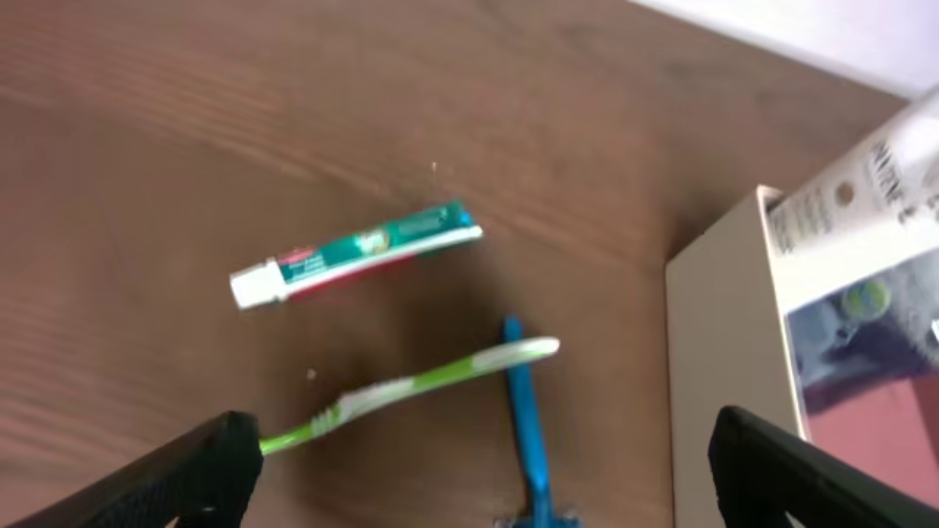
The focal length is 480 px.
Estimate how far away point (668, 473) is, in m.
0.262
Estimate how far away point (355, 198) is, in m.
0.303
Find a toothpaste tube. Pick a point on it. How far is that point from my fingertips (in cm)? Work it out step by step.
Where the fingertips would meet: pixel (468, 433), depth: about 9.5 cm
Toothpaste tube: pixel (442, 226), depth: about 29.1 cm
Forward = object depth - fingertip depth = 29.1 - 9.5 = 19.6 cm
Right of the fingertips: about -1.8 cm
Down from the fingertips: about -5.7 cm
Straight-line distance = sqrt(forward^2 + right^2 + down^2) = sqrt(19.6^2 + (-1.8)^2 + (-5.7)^2) = 20.5 cm
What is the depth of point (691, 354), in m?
0.271
